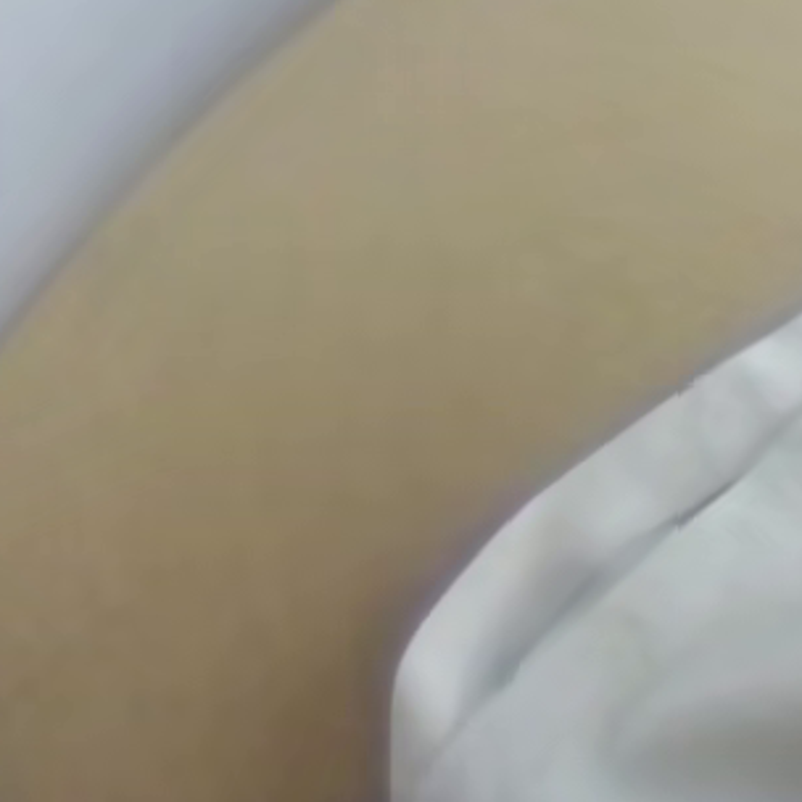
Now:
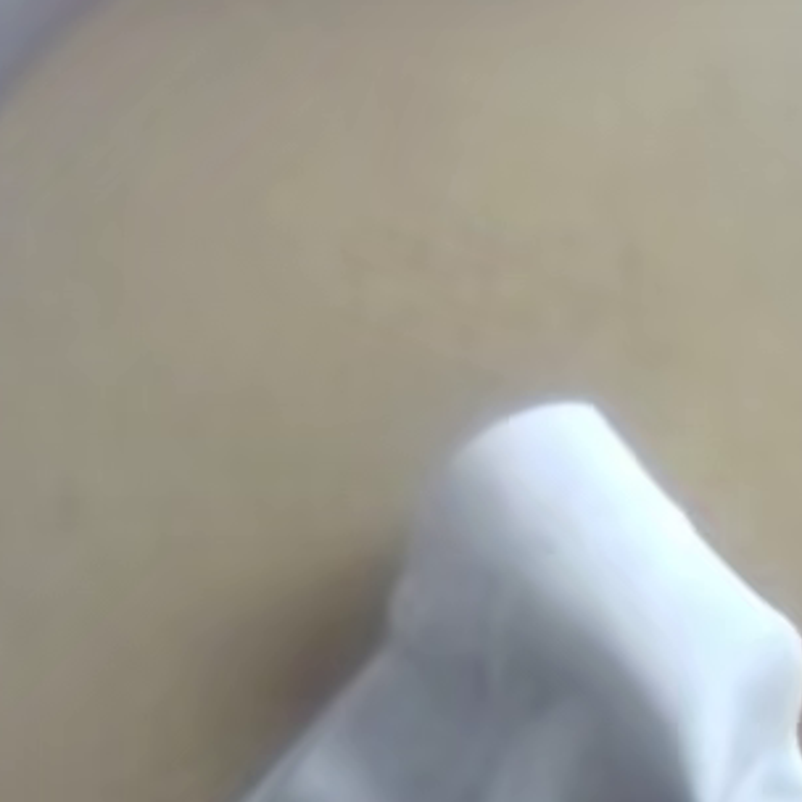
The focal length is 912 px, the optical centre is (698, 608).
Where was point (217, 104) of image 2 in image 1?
out of view
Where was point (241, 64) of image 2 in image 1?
out of view
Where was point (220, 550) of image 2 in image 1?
out of view
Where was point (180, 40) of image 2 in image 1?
out of view
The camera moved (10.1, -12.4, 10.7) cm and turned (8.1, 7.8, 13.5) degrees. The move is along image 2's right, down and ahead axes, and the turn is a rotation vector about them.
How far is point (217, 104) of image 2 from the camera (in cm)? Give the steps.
Same point in image 1: out of view, so can't triangulate
Estimated depth ≈ 17.5 cm
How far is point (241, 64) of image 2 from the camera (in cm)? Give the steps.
Same point in image 1: out of view, so can't triangulate
Estimated depth ≈ 17.8 cm
